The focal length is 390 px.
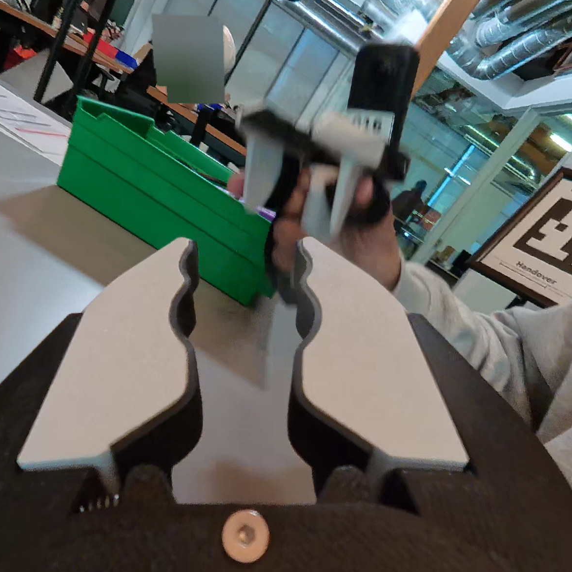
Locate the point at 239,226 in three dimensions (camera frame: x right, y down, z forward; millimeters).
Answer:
(-53, -65, 422)

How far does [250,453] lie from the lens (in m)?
0.26

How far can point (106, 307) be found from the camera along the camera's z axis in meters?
0.09

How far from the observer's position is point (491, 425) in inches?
2.83

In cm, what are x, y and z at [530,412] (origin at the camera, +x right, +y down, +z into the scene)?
(23.1, 12.0, 40.7)

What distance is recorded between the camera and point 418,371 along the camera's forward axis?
81 millimetres

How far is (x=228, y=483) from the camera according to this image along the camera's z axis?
8.99 inches

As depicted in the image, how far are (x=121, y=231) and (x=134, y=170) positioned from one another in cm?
7.0

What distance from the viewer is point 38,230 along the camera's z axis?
0.33m

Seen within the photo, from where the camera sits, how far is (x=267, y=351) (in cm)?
39.8

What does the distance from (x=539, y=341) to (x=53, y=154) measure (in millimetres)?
613

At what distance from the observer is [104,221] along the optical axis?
423mm

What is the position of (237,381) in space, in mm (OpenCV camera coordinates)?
(-42, 77, 321)

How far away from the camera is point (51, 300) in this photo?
26.2cm
